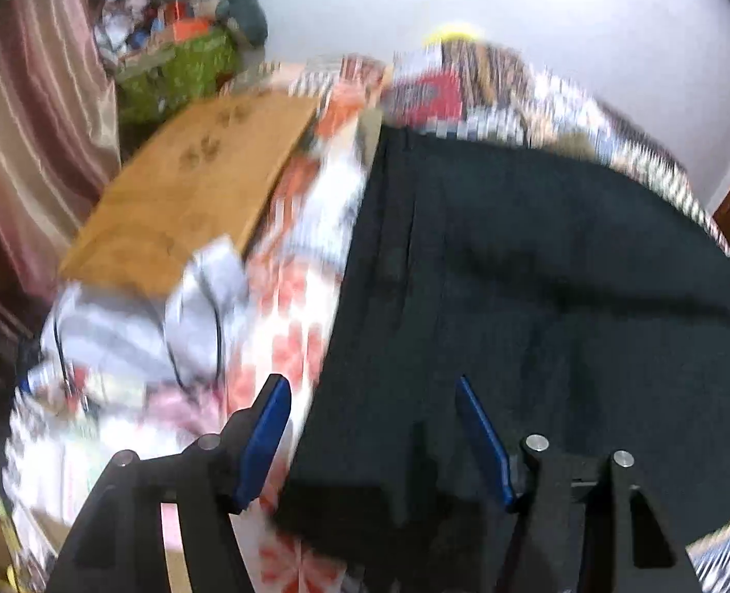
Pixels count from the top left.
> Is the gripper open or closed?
The gripper is open.
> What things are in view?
In view are a large black cloth, a wooden board, patterned fabrics, a shiny curtain, a pale wall, assorted clutter and black gripper fingers with blue pads.
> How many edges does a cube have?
A cube has 12 edges.
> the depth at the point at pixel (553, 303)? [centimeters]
From the viewpoint of this photo, the point at pixel (553, 303) is 19.3 cm away.
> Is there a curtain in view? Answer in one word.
Yes
